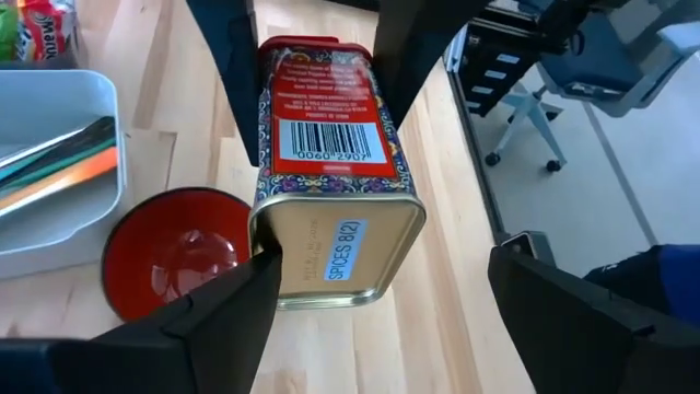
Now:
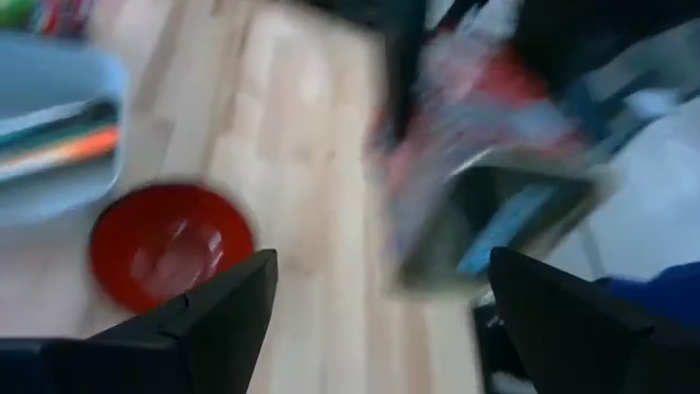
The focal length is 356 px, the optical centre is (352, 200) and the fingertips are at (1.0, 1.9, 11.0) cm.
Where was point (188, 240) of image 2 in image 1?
[203, 248]
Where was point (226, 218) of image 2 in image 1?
[239, 221]
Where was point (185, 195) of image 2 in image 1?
[193, 203]
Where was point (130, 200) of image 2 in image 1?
[137, 217]
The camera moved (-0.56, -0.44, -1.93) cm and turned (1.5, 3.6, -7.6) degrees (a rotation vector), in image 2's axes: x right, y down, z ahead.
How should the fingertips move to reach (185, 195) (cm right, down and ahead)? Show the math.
Same point in image 1: (193, 203)
Lens distortion: small
With the camera's turn undone = (193, 203) rotated by (-1.5, -3.6, 7.6) degrees = (166, 189)
Parallax in x = 166 - 185 = -19 px
Pixels from centre = 166 - 352 = -186 px
Depth = (focal length × move right - pixels from centre × move ahead) / parallax = (356 × (-0.56) - (-186) × (-1.93)) / (-19) = (-199.36 - 358.98) / (-19) = -558.34 / (-19) = 29.4 cm
Right of the camera ≈ -14.0 cm
Down from the camera ≈ -0.4 cm
Offset = (right, down, depth) - fingertips = (-14.0, -0.4, 29.4) - (1.0, 1.9, 11.0) = (-15.0, -2.3, 18.4) cm
Would the fingertips close on that exact spot? no
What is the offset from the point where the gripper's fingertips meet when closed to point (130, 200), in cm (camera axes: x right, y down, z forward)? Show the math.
Same point in image 1: (137, 217)
Lens distortion: small
With the camera's turn undone = (137, 217) rotated by (-1.5, -3.6, 7.6) degrees = (104, 196)
Parallax in x = 104 - 130 = -26 px
Pixels from centre = 104 - 352 = -248 px
Depth = (focal length × move right - pixels from centre × move ahead) / parallax = (356 × (-0.56) - (-248) × (-1.93)) / (-26) = (-199.36 - 478.64) / (-26) = -678 / (-26) = 26.1 cm
Right of the camera ≈ -16.5 cm
Down from the camera ≈ 0.0 cm
Offset = (right, down, depth) - fingertips = (-16.5, 0.0, 26.1) - (1.0, 1.9, 11.0) = (-17.5, -1.9, 15.1) cm
Would the fingertips close on that exact spot? no
